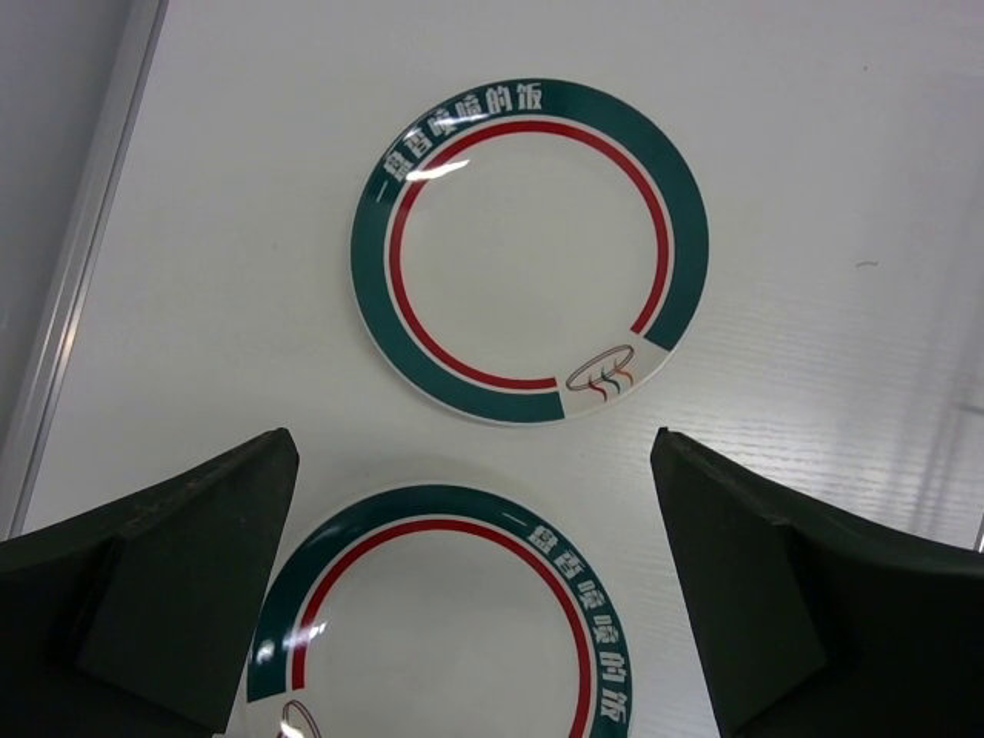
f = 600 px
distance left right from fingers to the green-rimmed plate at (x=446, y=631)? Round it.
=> Left 2 cm
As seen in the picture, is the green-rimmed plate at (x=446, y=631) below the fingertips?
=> Yes
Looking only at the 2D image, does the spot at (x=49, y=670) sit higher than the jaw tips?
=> No
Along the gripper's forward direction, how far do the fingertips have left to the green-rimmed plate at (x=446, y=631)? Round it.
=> Approx. 2 cm
